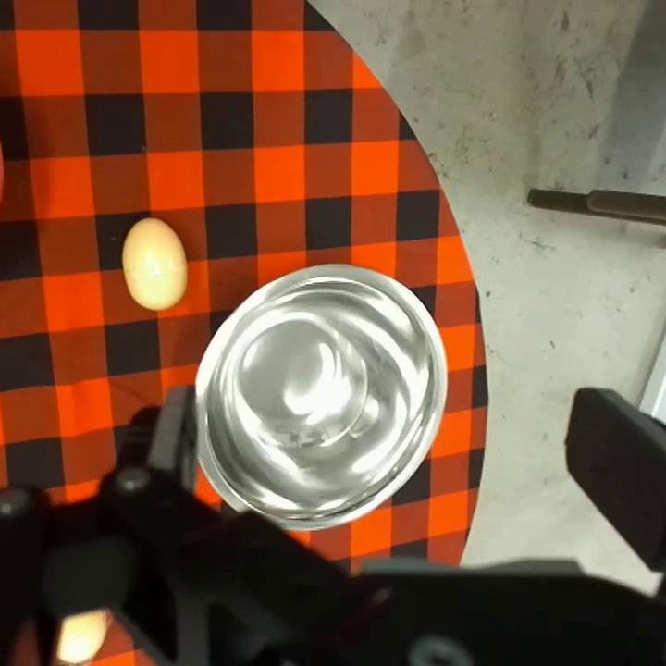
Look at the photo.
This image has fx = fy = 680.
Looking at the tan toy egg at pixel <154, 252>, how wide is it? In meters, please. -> 0.045m
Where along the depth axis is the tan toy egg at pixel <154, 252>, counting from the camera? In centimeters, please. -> 46.5cm
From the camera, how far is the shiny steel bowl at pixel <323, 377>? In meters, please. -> 0.565m
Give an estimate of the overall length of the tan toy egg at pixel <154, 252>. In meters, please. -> 0.064m
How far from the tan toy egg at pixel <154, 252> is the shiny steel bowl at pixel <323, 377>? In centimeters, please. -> 18.5cm
